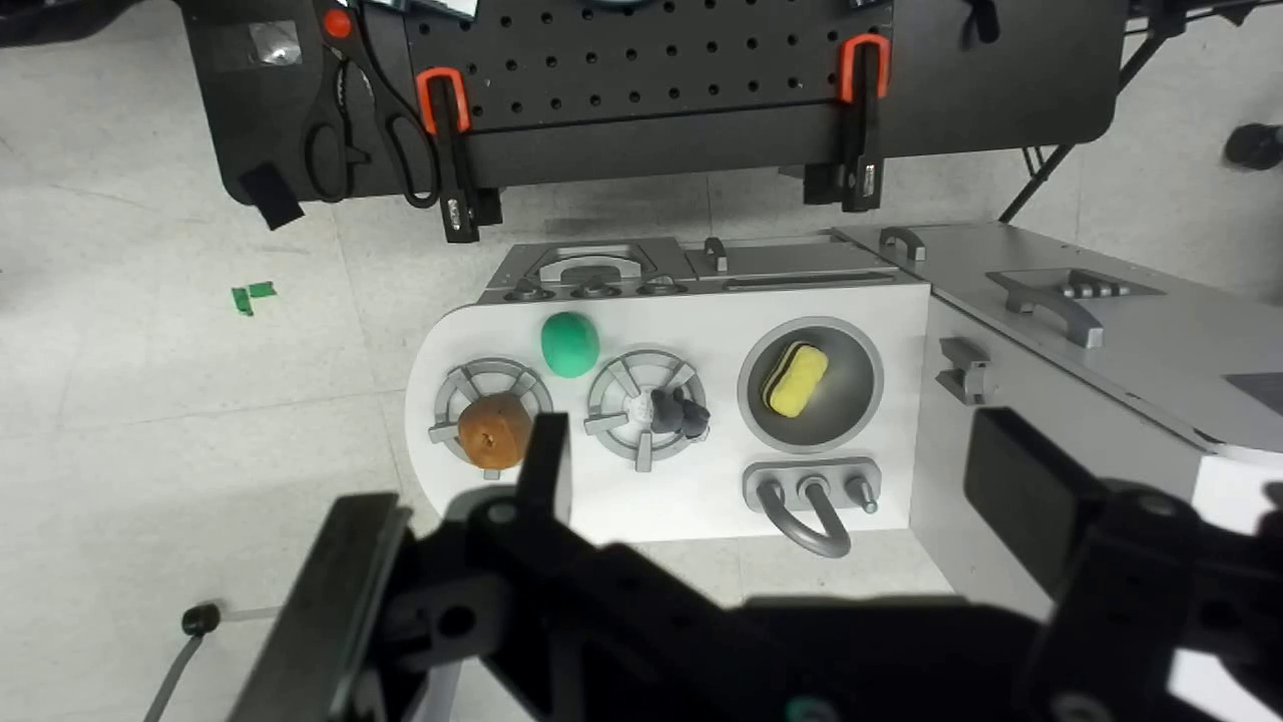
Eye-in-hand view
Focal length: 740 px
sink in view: yes
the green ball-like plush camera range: 0.768 m
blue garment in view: no
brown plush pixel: <495, 431>
